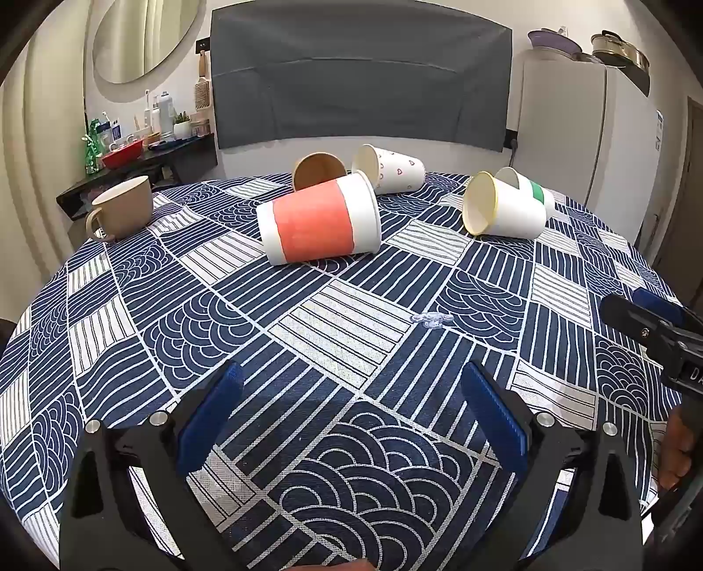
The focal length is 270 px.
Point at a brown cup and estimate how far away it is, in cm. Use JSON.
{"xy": [318, 167], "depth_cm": 32.7}
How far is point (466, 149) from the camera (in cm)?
93.1
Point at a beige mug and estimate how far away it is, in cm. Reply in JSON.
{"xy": [128, 217], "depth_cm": 26.8}
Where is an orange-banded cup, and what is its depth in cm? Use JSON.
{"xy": [330, 218], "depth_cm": 19.7}
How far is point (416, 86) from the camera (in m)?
0.768
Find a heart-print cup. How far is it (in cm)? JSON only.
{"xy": [391, 171], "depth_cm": 33.2}
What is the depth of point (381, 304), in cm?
19.4
